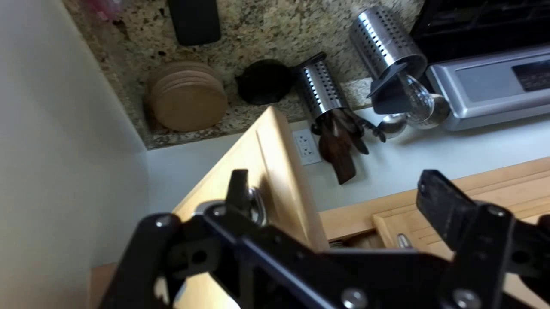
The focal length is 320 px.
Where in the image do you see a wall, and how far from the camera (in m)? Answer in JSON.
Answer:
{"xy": [64, 172], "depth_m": 0.398}

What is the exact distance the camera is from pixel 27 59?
0.365 m

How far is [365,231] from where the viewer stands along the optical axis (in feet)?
1.448

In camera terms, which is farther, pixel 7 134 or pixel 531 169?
pixel 531 169

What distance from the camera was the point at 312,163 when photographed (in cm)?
86.1

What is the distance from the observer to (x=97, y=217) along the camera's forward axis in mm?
469

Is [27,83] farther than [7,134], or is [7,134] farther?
[27,83]

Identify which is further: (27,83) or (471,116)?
(471,116)

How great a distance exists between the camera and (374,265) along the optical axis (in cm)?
9.1

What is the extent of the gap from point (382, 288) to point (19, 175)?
1.185 feet

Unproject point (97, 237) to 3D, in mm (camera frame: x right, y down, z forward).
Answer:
(-259, 118, 456)

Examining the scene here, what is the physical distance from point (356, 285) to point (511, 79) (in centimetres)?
100.3

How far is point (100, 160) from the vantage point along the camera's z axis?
0.523m

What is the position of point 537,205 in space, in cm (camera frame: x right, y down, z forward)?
(37.5, 7.3, 45.6)

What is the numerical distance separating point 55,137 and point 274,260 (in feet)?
1.366

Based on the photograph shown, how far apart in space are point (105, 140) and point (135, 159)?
0.171 metres

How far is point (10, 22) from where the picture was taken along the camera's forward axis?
0.344 m

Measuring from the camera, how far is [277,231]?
0.319 ft
